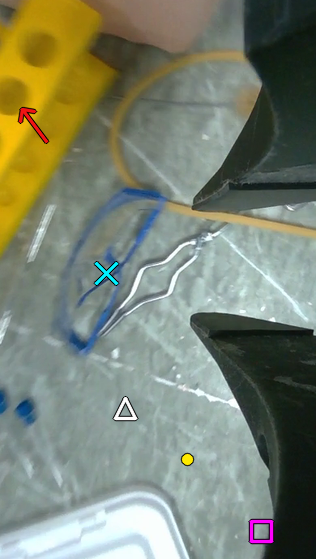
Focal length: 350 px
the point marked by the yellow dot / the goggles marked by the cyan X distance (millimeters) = 190
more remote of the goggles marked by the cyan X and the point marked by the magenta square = point marked by the magenta square
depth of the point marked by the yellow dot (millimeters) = 341
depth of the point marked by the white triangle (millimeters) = 329
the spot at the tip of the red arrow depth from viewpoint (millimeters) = 194
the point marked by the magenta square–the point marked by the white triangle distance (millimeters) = 182
